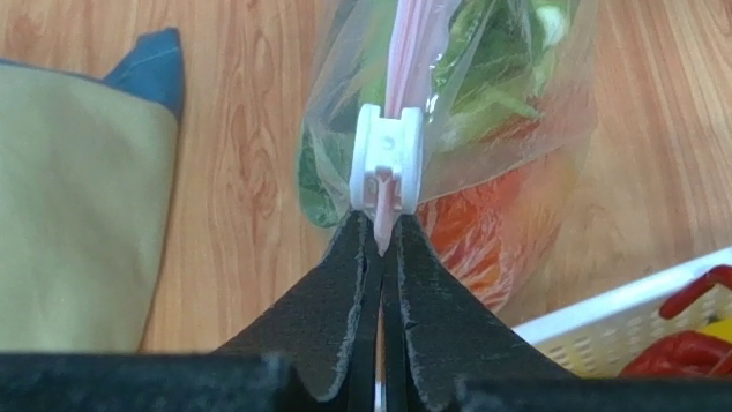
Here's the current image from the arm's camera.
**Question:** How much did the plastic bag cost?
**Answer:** The photo can't tell us that.

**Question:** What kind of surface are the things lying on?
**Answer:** They are on a surface with a light brown wood-grain look.

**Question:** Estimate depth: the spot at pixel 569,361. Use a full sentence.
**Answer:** In this image, the depth of the spot at pixel 569,361 is roughly 0.330m.

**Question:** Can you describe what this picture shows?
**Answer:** A dark gripper is at the white slider of a clear zip bag with green and orange-red contents, with a beige and blue cloth item to the left and a pale basket holding red and yellow things at the lower right.

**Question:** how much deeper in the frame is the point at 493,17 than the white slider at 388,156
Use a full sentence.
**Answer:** Taking the white slider at 388,156 as the reference, the point at 493,17 is farther away by 0.023m.

